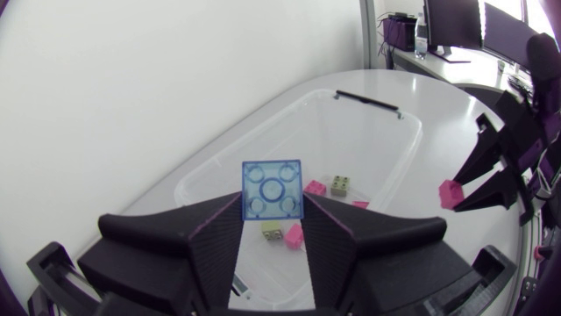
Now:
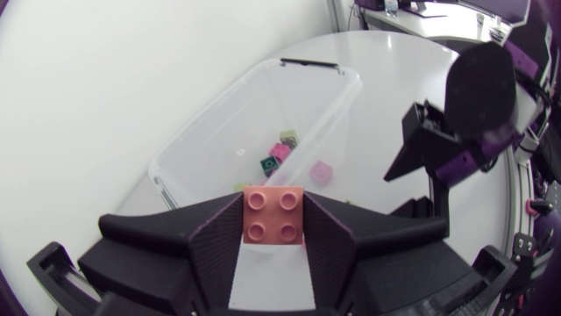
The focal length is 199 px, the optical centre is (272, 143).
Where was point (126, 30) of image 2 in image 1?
[160, 24]
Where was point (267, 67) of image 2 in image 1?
[319, 97]
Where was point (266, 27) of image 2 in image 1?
[299, 53]
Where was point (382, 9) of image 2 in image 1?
[411, 50]
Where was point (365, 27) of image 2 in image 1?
[391, 67]
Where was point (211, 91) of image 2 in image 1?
[237, 110]
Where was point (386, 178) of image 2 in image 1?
hidden
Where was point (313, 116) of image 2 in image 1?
[356, 157]
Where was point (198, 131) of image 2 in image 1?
[238, 157]
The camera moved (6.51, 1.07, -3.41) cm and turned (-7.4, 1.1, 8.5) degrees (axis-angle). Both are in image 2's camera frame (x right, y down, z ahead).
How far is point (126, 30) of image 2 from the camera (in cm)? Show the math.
Match in image 1: (160, 24)
Lens distortion: too large to triangulate
Estimated depth ≈ 36.3 cm
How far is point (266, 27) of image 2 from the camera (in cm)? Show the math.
Match in image 1: (299, 53)
Lens distortion: too large to triangulate
Estimated depth ≈ 76.3 cm
